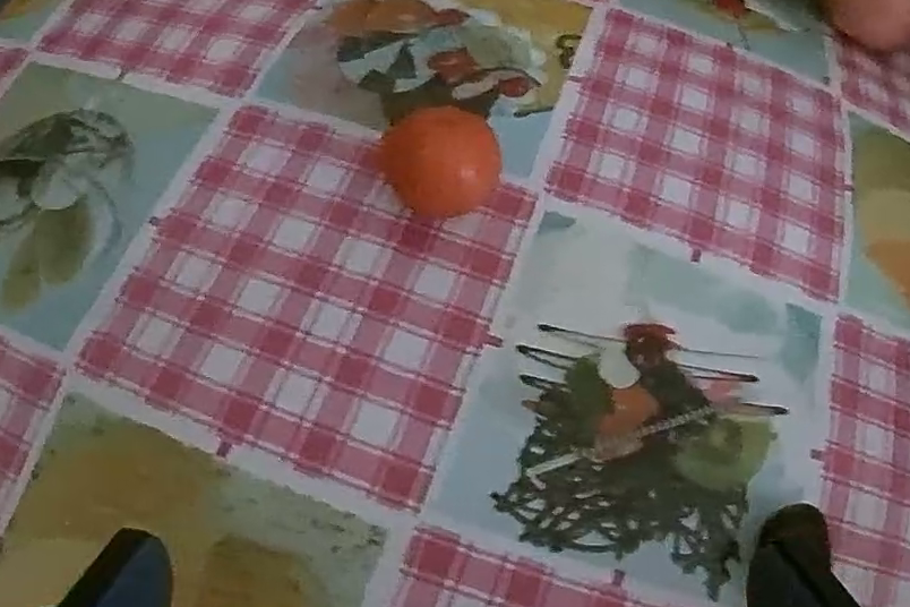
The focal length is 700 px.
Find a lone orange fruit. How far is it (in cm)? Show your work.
Position in the image: (443, 160)
Edge pixels: (410, 112), (475, 210)
Size in the image = √((475 - 410)² + (210 - 112)²) = 118 px
Real size ≈ 3.8 cm
Distance = focal length × real size / size in the image = 700 × 3.8 / 118 = 22.5 cm
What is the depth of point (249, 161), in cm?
24.3
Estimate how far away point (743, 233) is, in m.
0.25
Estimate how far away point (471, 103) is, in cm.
26.2
